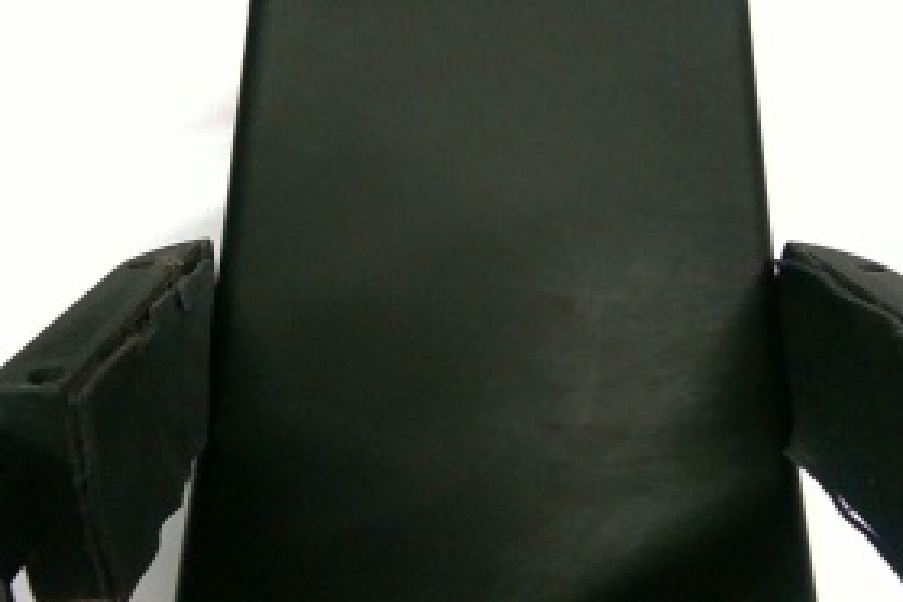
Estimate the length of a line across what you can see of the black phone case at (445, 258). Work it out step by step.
Actual size ~ 6.6 cm
Opposite edges: (221, 258), (768, 258)
Size in pixels = 768 - 221 = 547 px
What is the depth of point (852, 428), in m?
0.07
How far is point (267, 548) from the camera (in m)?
0.08
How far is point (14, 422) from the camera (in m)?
0.06
